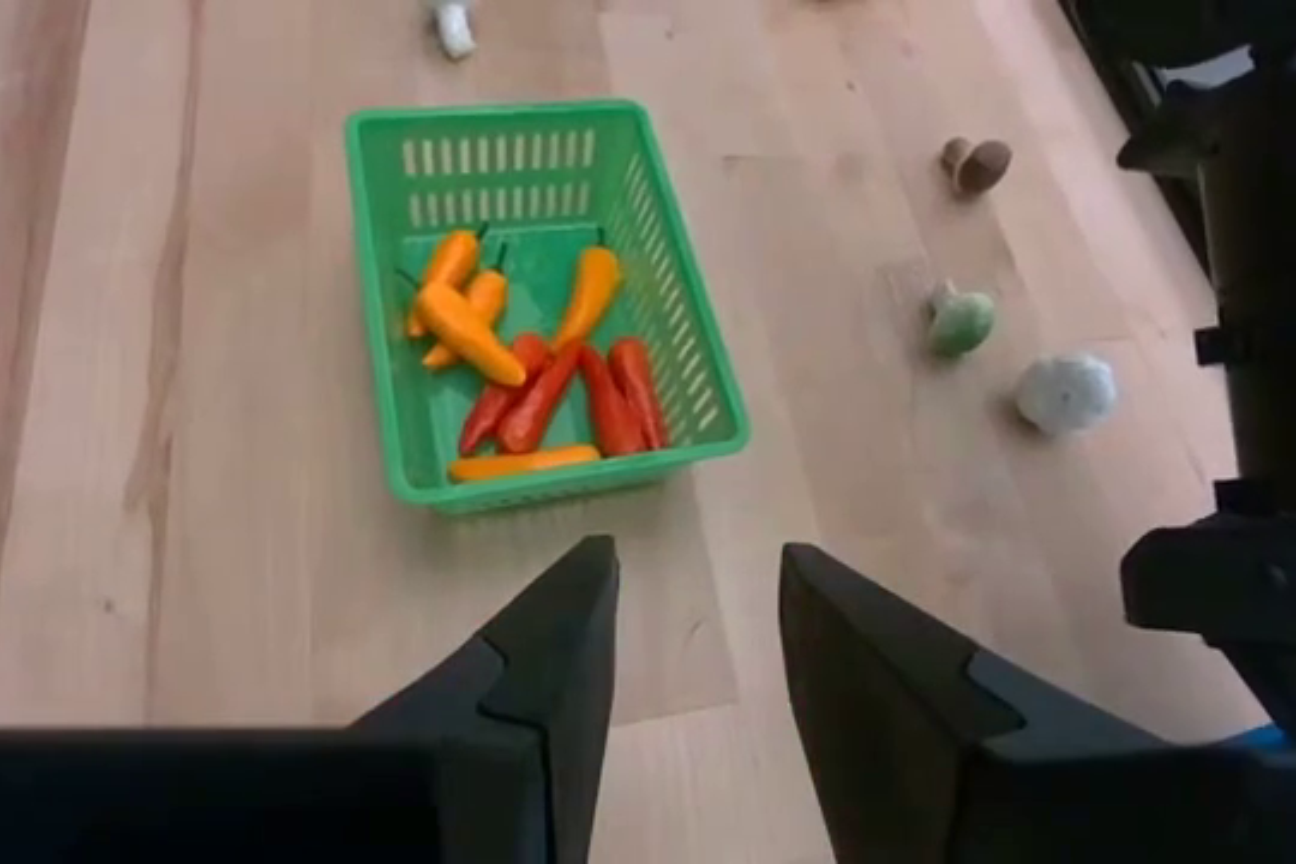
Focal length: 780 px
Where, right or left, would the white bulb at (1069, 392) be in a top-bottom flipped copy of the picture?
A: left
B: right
B
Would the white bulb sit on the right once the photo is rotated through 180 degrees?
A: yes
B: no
B
